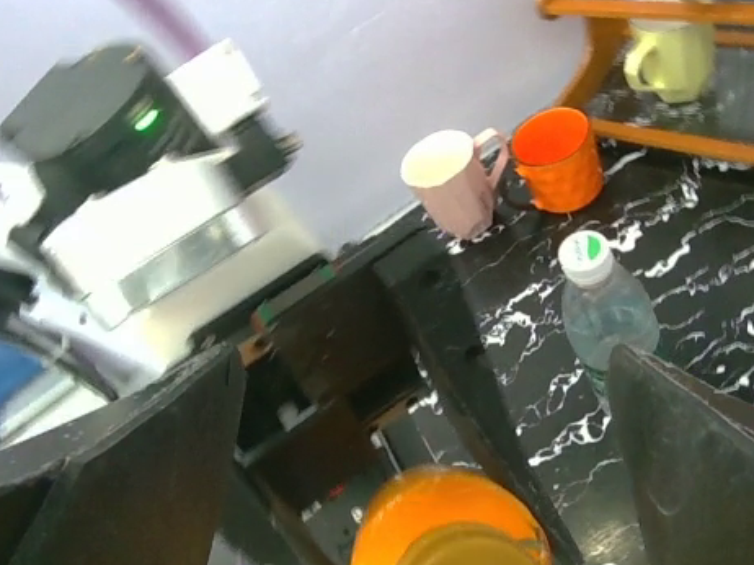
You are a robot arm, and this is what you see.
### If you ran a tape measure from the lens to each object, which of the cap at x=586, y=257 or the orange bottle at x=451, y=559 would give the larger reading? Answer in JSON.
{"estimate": "the cap"}

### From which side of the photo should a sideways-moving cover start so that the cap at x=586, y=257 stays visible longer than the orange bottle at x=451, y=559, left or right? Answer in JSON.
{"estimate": "left"}

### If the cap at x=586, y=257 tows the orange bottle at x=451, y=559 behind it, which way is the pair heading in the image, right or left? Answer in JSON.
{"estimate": "right"}

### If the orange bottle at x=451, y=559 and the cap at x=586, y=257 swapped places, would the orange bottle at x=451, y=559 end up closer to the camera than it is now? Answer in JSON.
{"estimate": "no"}

